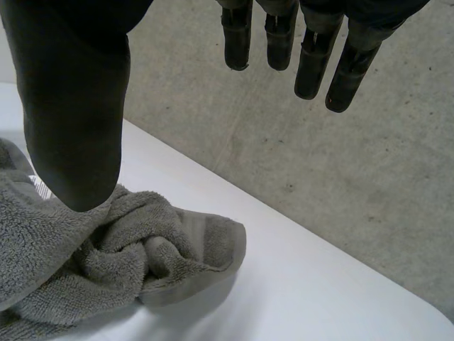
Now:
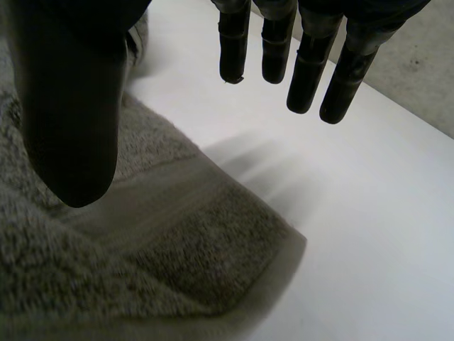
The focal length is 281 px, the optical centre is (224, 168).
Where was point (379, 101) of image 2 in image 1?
[270, 217]
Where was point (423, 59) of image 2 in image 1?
[294, 183]
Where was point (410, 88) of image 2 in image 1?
[290, 204]
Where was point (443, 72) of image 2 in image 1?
[308, 193]
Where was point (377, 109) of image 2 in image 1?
[269, 226]
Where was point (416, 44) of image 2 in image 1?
[288, 173]
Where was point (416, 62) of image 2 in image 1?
[290, 186]
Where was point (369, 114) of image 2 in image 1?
[263, 232]
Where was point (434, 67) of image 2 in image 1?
[302, 189]
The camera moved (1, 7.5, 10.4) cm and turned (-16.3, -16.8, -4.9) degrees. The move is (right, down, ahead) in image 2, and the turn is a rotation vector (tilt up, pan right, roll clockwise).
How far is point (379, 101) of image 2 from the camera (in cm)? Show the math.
Same point in image 1: (270, 217)
Lens distortion: small
Corrected for the turn = (270, 217) rotated by (16.3, 16.8, 4.9) degrees = (360, 145)
Shift in y = 145 − 101 = 44 px
Pixels from centre = 145 − 168 = -23 px
Depth = (focal length × move down − pixels from centre × move ahead) ÷ shift = (281 × 7.5 − (-23) × 10.4) ÷ 44 = (2107.5 − (-239.2)) ÷ 44 = 2346.7 ÷ 44 = 53.3 cm
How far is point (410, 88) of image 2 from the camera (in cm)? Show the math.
Same point in image 1: (290, 204)
Lens distortion: small
Corrected for the turn = (290, 204) rotated by (16.3, 16.8, 4.9) degrees = (387, 133)
Shift in y = 133 − 88 = 45 px
Pixels from centre = 133 − 168 = -35 px
Depth = (focal length × move down − pixels from centre × move ahead) ÷ shift = (281 × 7.5 − (-35) × 10.4) ÷ 45 = (2107.5 − (-364)) ÷ 45 = 2471.5 ÷ 45 = 54.9 cm
